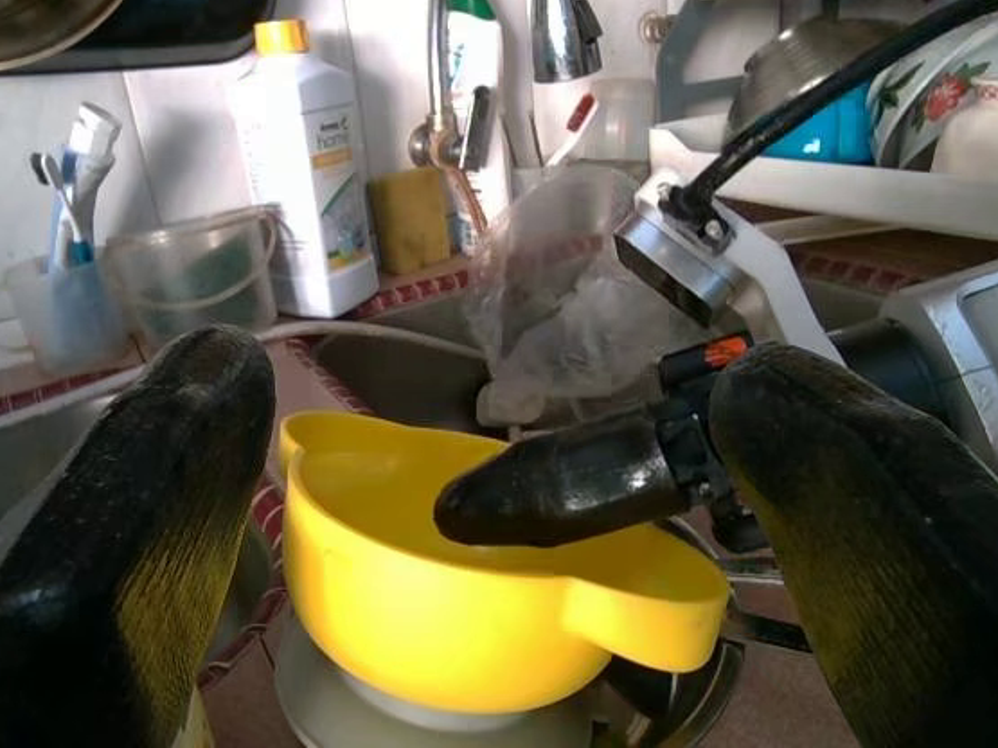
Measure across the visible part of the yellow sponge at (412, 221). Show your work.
True size ≈ 8.8 cm
Edge pixels: (403, 171), (421, 266)
Size in pixels = √((421 − 403)² + (266 − 171)²) = 97 px
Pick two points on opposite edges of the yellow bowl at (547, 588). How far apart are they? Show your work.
True size ≈ 11.2 cm
Edge pixels: (284, 541), (719, 620)
Size in pixels = √((719 − 284)² + (620 − 541)²) = 442 px
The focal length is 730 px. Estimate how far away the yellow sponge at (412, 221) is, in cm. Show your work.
Depth = focal length × true size / size in pixels = 730 × 8.8 / 97 = 66.2 cm
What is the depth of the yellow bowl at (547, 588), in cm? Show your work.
Depth = focal length × true size / size in pixels = 730 × 11.2 / 442 = 18.5 cm
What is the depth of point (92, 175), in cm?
48.0
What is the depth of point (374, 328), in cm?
58.1
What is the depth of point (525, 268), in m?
0.678
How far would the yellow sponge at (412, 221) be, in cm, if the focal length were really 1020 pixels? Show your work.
Depth = focal length × true size / size in pixels = 1020 × 8.8 / 97 = 92.5 cm
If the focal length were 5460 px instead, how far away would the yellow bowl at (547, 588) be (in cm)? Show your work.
Depth = focal length × true size / size in pixels = 5460 × 11.2 / 442 = 138.4 cm
